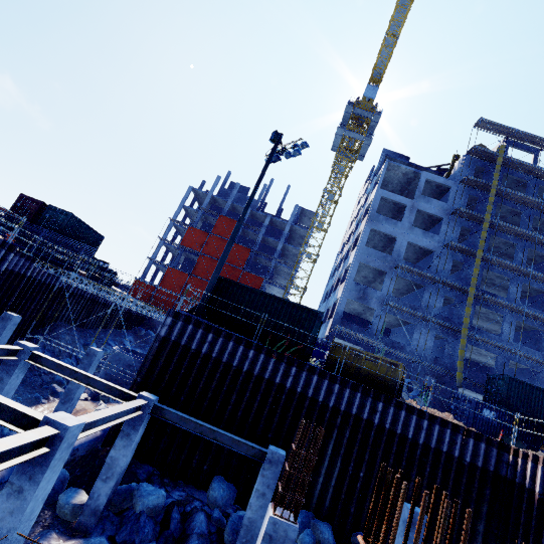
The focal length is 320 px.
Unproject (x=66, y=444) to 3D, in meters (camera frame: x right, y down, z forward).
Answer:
(-4.28, 3.61, 6.93)

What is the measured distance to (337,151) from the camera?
48.0 metres

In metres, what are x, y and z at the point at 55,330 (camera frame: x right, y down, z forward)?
(-17.12, 4.59, 26.14)

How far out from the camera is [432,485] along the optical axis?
1313 cm

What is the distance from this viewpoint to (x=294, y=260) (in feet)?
214

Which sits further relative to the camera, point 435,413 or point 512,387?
point 512,387

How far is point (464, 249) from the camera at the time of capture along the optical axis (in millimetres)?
31423

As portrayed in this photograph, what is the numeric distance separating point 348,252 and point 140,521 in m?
34.5

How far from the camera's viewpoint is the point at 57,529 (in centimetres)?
1044

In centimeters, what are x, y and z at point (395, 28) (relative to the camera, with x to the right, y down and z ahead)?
(1740, -3419, 4396)

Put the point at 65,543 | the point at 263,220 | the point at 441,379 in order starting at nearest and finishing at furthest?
the point at 65,543 < the point at 441,379 < the point at 263,220

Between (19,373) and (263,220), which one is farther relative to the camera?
(263,220)

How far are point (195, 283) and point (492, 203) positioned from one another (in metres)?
42.4

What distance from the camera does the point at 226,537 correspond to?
35.7ft

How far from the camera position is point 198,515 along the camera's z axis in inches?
451

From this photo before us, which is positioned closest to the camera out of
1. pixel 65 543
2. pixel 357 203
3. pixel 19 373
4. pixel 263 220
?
pixel 65 543

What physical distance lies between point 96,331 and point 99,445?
2080 centimetres

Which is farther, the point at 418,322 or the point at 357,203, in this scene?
the point at 357,203

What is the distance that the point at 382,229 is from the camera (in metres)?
33.1

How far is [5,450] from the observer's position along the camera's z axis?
17.6 ft

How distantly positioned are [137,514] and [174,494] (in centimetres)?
163

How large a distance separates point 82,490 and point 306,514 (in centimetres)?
817

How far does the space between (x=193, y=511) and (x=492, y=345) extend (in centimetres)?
2944
